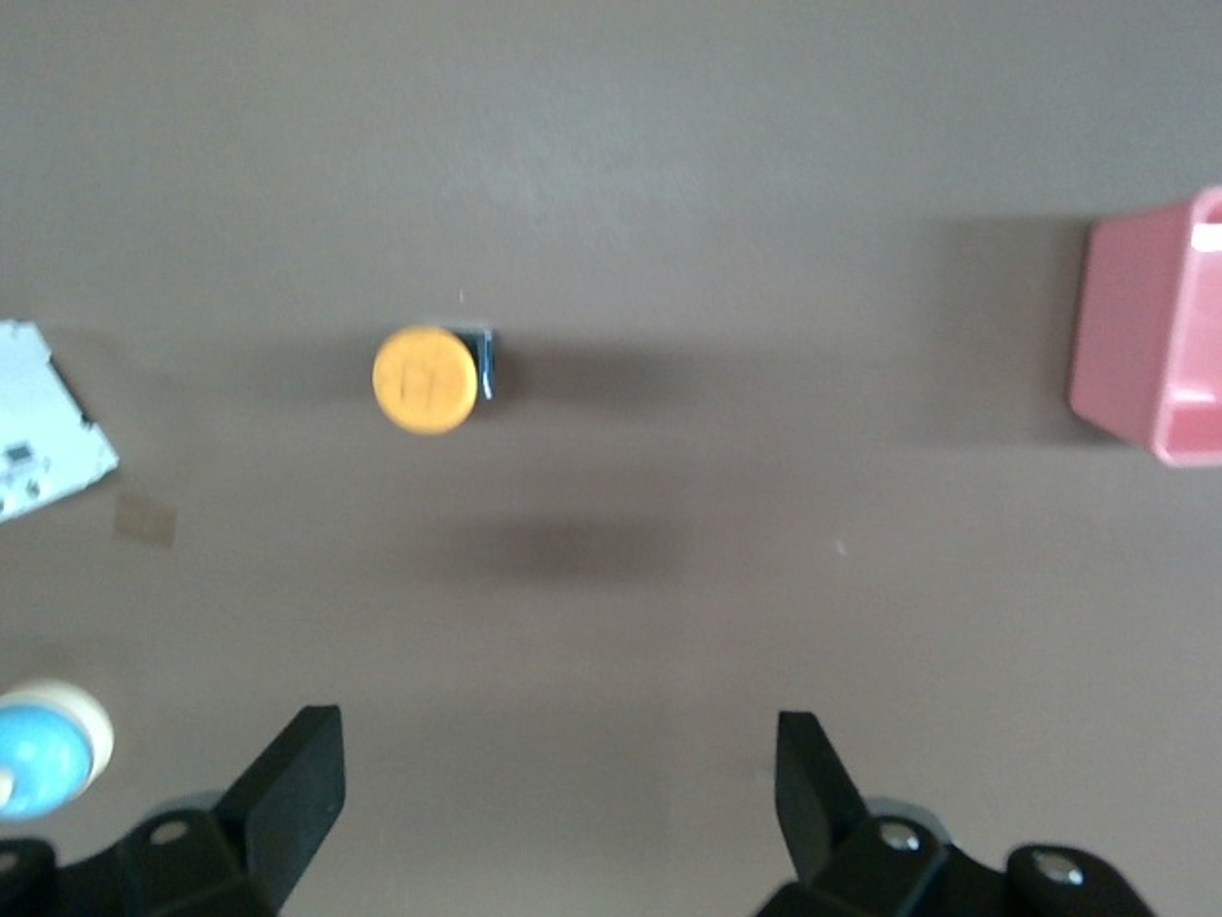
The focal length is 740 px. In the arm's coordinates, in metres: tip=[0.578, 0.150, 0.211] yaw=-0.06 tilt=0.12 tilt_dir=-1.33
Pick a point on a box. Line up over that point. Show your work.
Box: at (1156, 344)
Where the gripper would land: (575, 486)
Error right in the picture ~ 0.242 m
Error up in the picture ~ 0.071 m
Picture right, in the arm's axes = (cos(yaw), sin(yaw)) = (cos(-0.06), sin(-0.06)) = (0.998, -0.060)
Picture up, in the arm's axes = (-sin(yaw), cos(yaw)) = (0.060, 0.998)
Move = error right * picture right + error up * picture up = 0.242 * (0.998, -0.060) + 0.071 * (0.060, 0.998) = (0.246, 0.056) m
Target = tip + move = (0.578, 0.150) + (0.246, 0.056) = (0.824, 0.206) m
Length of the move = sqrt(0.246**2 + 0.056**2) = 0.252 m
Lined up to begin with (within 0.02 m)? 0.252 >= 0.02, so no
